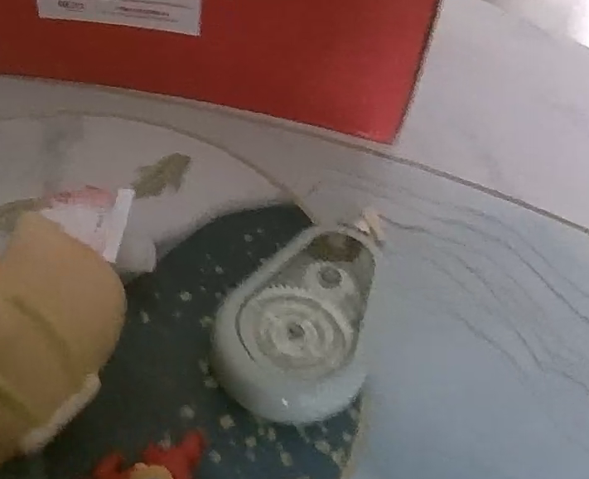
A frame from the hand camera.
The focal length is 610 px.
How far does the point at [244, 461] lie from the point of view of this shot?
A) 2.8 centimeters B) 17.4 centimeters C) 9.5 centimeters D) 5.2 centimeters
B)

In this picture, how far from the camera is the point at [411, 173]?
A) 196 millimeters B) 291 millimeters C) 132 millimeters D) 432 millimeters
B)

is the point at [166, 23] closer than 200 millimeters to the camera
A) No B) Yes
A)

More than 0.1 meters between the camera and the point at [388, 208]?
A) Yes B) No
A)

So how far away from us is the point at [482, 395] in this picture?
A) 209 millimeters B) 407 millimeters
A)

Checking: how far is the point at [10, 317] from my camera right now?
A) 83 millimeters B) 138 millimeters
B)

